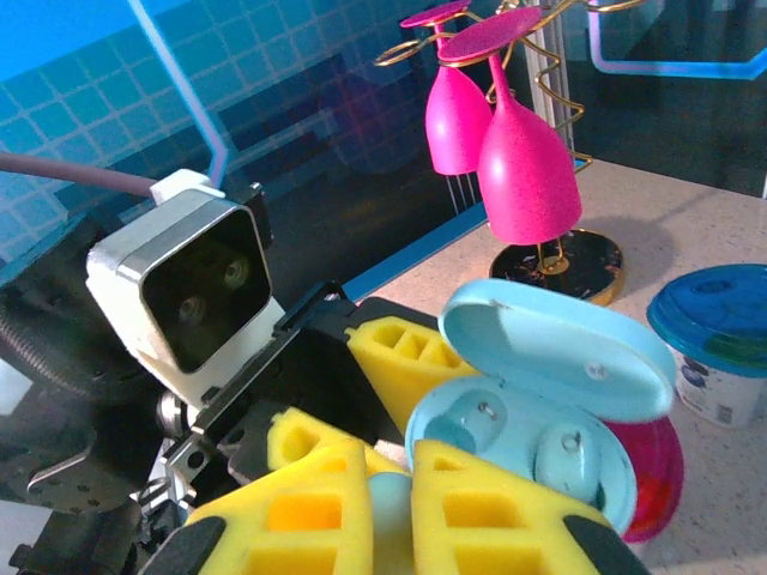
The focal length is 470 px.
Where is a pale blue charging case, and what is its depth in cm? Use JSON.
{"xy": [560, 358], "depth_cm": 12.4}
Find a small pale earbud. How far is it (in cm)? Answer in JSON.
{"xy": [568, 460], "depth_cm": 11.4}
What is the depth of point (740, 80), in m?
0.52
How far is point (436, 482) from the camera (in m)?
0.07
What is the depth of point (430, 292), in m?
0.64
